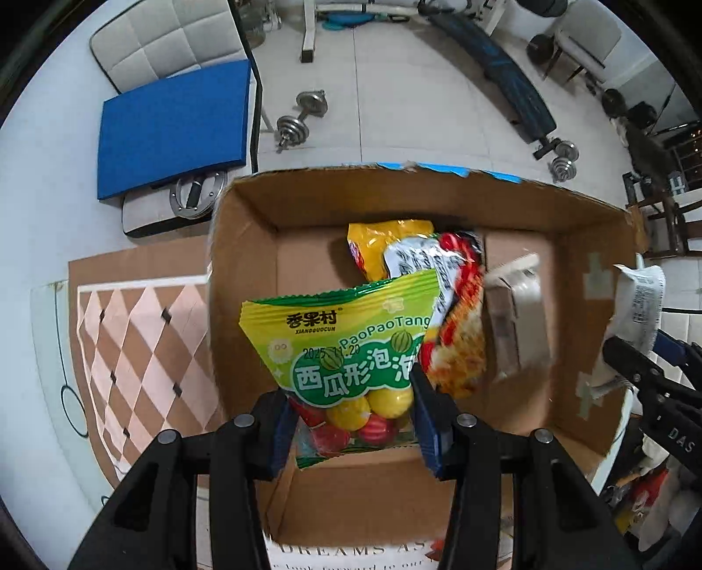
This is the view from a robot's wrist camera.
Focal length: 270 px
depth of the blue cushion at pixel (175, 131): 47.6 cm.
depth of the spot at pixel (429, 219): 20.8 cm.
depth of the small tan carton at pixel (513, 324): 21.4 cm.
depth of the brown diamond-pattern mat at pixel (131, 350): 22.8 cm.
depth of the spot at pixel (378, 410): 9.1 cm.
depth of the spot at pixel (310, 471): 22.8 cm.
